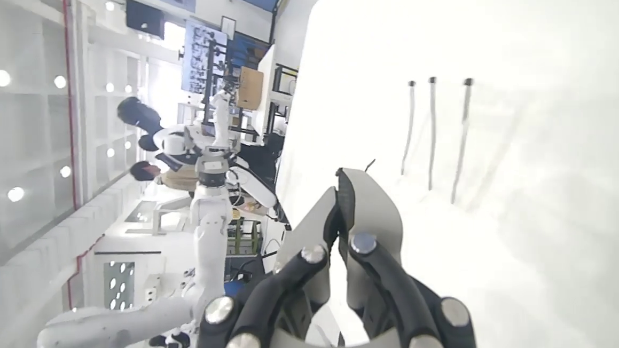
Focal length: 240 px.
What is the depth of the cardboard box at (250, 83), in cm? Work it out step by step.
Physical span ≈ 29.3 cm
Edges: (246, 109), (253, 69)
Span in the image = √((253 − 246)² + (109 − 69)²) = 41 px
Depth = focal length × physical span / span in the image = 240 × 29.3 / 41 = 171.5 cm
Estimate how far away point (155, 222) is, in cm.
498.4
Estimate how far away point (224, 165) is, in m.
0.627
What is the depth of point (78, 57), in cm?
418.4
